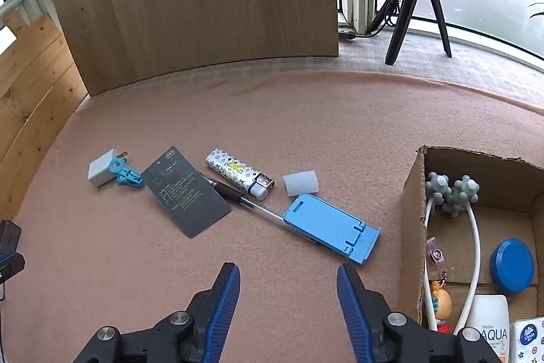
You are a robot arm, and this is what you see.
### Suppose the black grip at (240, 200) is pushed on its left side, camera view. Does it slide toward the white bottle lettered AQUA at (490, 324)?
yes

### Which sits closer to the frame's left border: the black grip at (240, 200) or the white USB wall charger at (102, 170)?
the white USB wall charger

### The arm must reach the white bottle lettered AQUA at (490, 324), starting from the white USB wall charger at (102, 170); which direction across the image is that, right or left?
right

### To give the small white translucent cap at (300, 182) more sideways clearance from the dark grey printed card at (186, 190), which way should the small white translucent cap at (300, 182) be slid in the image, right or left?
right

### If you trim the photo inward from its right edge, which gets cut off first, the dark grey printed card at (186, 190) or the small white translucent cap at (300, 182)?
the small white translucent cap

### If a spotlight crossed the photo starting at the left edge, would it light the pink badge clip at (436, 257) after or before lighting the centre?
after

